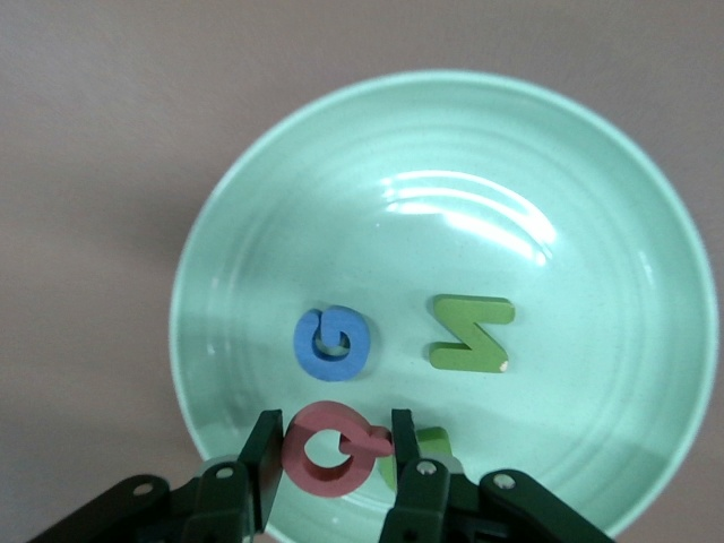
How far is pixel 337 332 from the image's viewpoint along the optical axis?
17.8cm

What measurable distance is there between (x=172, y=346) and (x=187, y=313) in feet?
0.04

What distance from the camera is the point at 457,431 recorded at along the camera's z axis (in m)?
0.19

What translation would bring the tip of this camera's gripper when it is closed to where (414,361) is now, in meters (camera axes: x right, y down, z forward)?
(0.032, -0.023, 0.021)

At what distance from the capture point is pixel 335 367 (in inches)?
7.05

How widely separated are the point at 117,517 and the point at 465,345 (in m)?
0.13

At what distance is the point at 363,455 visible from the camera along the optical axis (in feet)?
0.48

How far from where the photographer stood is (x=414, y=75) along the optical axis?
146mm

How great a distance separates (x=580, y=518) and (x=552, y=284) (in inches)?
3.90

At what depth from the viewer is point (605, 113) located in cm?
16.8

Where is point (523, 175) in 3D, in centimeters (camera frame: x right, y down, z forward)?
(6.1, -3.8, 16.8)

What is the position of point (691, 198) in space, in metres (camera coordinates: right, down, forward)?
(0.129, -0.029, 0.170)

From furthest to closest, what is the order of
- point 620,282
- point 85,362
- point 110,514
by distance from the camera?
point 85,362, point 620,282, point 110,514

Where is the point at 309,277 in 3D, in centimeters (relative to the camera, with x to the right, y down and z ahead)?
(-2.3, 0.2, 18.2)

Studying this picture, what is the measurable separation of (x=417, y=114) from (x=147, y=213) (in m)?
0.12

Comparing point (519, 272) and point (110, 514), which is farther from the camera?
point (519, 272)

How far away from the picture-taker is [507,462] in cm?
18.7

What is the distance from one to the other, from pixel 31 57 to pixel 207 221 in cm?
10.8

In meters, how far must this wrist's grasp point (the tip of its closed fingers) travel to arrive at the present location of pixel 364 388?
0.03

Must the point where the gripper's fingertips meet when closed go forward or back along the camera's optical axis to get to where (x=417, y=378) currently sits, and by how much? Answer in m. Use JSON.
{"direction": "forward", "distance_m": 0.022}

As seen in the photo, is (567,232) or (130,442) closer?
(567,232)

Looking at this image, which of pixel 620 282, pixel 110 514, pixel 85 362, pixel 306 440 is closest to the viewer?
pixel 110 514

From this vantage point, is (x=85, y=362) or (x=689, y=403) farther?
(x=85, y=362)

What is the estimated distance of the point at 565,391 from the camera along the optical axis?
0.18m

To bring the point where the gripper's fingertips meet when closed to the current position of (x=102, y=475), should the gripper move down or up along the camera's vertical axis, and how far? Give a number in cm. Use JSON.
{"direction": "down", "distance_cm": 3.7}

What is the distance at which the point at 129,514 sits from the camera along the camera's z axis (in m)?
0.10

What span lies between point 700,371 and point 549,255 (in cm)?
6.5
